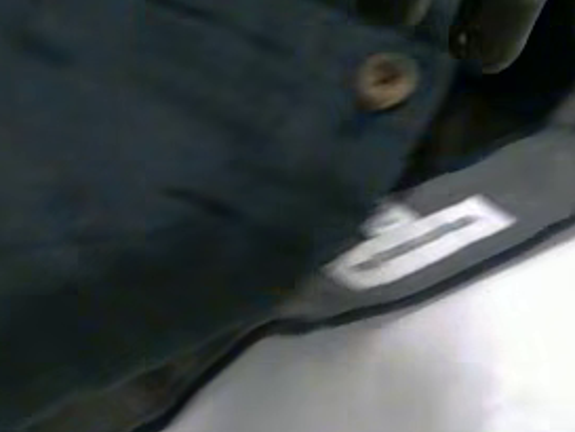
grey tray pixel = Not in view
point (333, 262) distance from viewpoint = 26.1 centimetres
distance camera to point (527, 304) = 27.3 centimetres
